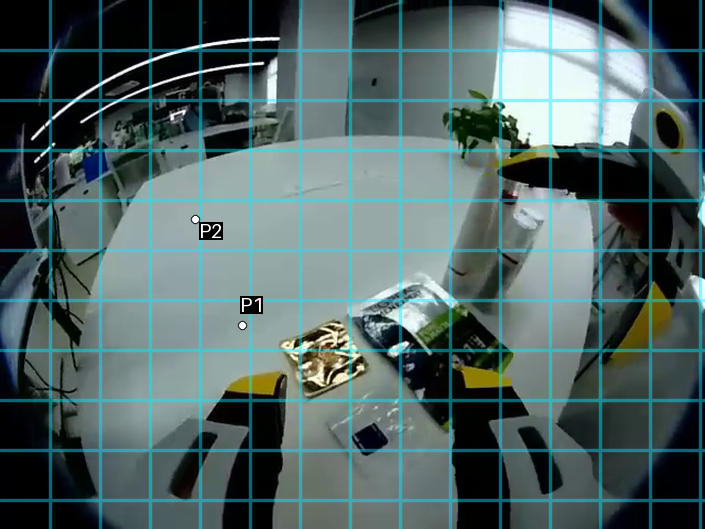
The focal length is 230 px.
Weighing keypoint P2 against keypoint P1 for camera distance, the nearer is keypoint P1.
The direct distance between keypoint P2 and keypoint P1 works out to 295 mm.
